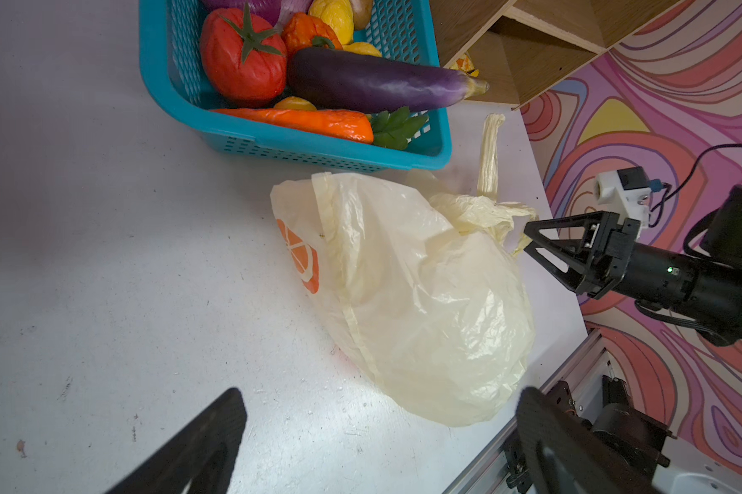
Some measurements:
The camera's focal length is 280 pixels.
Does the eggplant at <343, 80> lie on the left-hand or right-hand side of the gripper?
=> Left.
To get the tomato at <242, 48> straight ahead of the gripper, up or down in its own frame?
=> Up.
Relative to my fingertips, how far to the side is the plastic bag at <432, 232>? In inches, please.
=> Right by 1.5 in.
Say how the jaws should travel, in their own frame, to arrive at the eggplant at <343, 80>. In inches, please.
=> Left by 1.3 in, then up by 3.9 in, then forward by 9.6 in.
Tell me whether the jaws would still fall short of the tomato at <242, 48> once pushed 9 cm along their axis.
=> Yes.
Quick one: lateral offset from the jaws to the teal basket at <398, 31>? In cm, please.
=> Right by 2.8 cm.
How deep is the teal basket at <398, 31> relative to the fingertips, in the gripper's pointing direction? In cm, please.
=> Approx. 37.1 cm.
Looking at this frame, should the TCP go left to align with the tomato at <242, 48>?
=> Yes.
